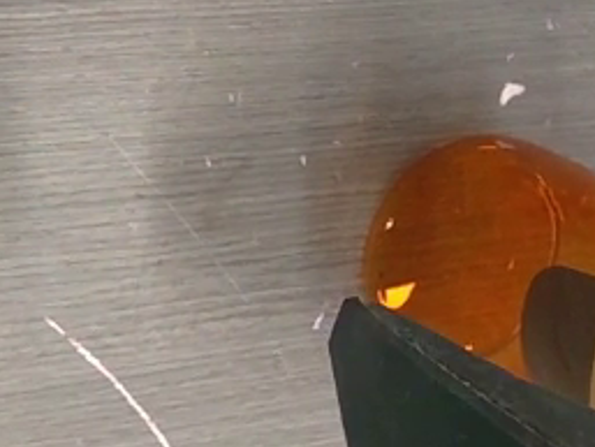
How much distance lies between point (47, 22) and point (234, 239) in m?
0.097

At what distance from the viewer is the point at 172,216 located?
13.03 inches

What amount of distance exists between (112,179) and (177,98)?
3.4 centimetres

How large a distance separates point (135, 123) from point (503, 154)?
0.408 ft

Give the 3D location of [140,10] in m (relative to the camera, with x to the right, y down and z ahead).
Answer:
(-0.049, -0.067, 0.312)

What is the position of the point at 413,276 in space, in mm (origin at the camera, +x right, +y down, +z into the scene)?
(36, 17, 349)

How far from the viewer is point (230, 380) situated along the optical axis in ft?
1.156

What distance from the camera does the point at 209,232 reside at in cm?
33.8

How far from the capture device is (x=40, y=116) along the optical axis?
30.4cm

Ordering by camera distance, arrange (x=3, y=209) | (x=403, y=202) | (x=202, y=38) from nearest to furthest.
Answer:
(x=3, y=209), (x=202, y=38), (x=403, y=202)

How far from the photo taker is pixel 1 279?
1.009ft

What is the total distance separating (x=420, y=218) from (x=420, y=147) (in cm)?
3.0

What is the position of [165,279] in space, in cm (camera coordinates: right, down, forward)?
(-4.4, 1.9, 33.4)

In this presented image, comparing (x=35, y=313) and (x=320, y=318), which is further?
(x=320, y=318)

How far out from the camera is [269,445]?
14.36 inches

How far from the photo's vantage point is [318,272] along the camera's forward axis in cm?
36.0

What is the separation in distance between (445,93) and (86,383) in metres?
0.160

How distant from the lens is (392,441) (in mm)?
132

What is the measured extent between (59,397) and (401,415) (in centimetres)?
21.9

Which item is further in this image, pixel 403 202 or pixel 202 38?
pixel 403 202

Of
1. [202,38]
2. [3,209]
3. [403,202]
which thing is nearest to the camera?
[3,209]

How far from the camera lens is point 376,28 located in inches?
13.87
